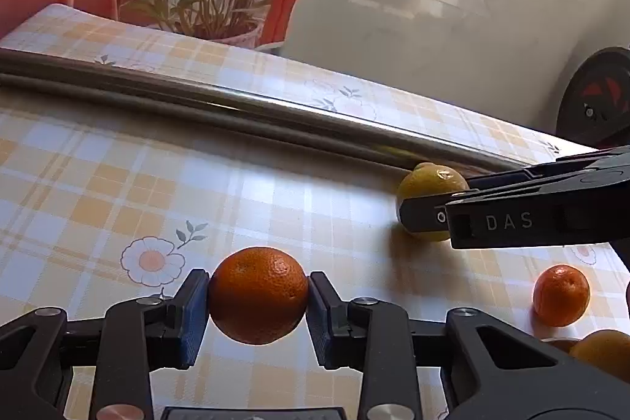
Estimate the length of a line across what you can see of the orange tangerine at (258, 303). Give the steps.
Real span ~ 3.1 cm
Edge pixels: (258, 247), (258, 345)
Span in pixels = 345 - 247 = 98 px
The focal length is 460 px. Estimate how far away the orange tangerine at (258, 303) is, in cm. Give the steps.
Depth = focal length * real span / span in pixels = 460 * 3.1 / 98 = 14.6 cm
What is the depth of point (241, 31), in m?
1.049
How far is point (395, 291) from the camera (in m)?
0.235
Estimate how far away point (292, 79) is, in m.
0.399
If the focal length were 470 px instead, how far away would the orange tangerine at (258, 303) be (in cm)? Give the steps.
Depth = focal length * real span / span in pixels = 470 * 3.1 / 98 = 14.9 cm
